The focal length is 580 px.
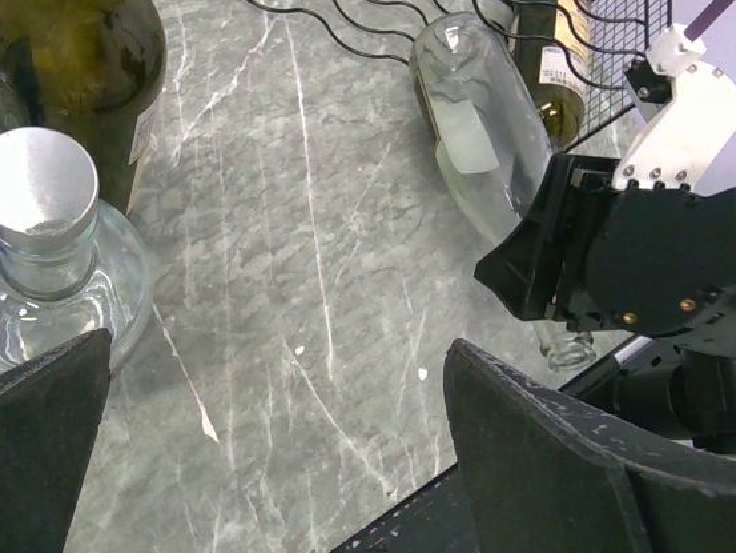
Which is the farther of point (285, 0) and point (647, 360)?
point (647, 360)

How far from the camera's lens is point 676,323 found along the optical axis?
0.744ft

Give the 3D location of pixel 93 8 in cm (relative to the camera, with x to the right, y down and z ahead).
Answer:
(-10.1, -9.8, 19.9)

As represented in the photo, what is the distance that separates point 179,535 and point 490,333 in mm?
302

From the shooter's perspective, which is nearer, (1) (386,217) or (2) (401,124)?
(1) (386,217)

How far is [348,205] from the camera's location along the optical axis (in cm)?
48.8

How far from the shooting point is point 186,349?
391mm

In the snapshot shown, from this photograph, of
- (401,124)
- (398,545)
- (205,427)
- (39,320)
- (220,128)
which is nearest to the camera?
(39,320)

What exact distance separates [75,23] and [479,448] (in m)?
0.199

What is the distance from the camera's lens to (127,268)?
240 millimetres

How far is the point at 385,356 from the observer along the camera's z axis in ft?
1.519

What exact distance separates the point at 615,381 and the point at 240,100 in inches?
16.43

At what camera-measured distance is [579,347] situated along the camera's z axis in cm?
54.1

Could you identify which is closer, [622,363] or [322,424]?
[322,424]

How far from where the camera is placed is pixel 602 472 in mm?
77

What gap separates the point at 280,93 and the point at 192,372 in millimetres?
250

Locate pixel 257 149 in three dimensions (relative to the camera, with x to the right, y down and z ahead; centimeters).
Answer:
(-9.1, -10.3, 46.3)

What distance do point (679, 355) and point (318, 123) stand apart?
42.5 cm

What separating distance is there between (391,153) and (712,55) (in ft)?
1.303

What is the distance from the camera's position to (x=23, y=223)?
14.5 cm

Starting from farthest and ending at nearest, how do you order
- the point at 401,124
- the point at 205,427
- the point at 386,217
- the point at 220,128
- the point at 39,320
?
the point at 401,124
the point at 386,217
the point at 220,128
the point at 205,427
the point at 39,320

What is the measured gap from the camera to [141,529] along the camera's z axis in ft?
1.131

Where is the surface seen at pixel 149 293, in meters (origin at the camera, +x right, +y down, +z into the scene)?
(-0.105, 0.008, 0.266)
